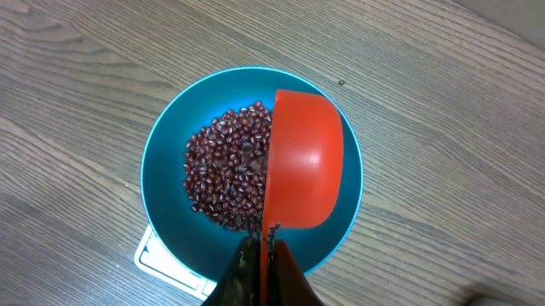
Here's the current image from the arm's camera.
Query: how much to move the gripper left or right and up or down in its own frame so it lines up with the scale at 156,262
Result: Left: 11.8 cm / down: 15.0 cm
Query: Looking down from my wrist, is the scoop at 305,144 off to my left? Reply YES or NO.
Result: NO
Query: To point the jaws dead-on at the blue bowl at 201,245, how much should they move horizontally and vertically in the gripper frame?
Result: Left: 5.8 cm / down: 9.7 cm
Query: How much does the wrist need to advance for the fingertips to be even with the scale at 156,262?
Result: Roughly 13.7 cm
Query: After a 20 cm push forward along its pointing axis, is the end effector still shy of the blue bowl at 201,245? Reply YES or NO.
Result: NO
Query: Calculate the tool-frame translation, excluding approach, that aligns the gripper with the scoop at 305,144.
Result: Right: 1.3 cm / up: 3.1 cm
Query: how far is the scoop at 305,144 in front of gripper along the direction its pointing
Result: Roughly 2.2 cm
